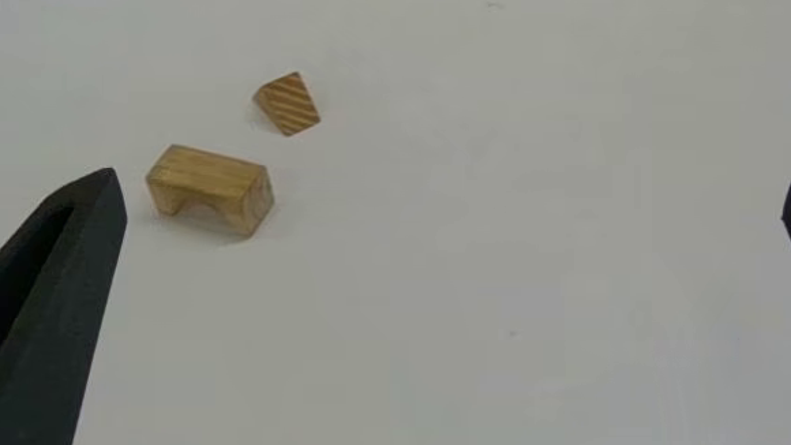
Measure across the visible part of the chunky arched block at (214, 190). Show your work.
Actual span ≈ 6.7 cm
Opposite edges: (150, 173), (271, 205)
Span in pixels = sqrt((271 - 150)^2 + (205 - 173)^2) = 125 px
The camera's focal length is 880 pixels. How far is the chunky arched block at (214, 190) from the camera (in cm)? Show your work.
Distance = focal length * actual span / span in pixels = 880 * 6.7 / 125 = 47.2 cm
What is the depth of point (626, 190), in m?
0.488
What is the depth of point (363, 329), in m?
0.435
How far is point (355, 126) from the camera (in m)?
0.538
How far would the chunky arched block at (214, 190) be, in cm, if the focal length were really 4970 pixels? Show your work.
Distance = focal length * actual span / span in pixels = 4970 * 6.7 / 125 = 266.4 cm
